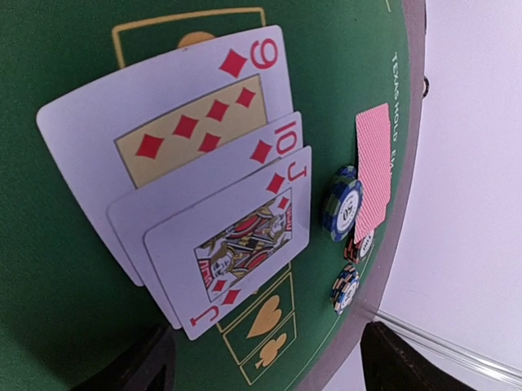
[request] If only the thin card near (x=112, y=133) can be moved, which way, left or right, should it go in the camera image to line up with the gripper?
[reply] right
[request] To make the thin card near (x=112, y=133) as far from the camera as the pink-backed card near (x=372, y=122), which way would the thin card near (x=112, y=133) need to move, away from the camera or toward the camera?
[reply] away from the camera
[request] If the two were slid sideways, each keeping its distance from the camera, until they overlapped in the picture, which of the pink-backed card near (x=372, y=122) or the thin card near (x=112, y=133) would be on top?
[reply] the thin card
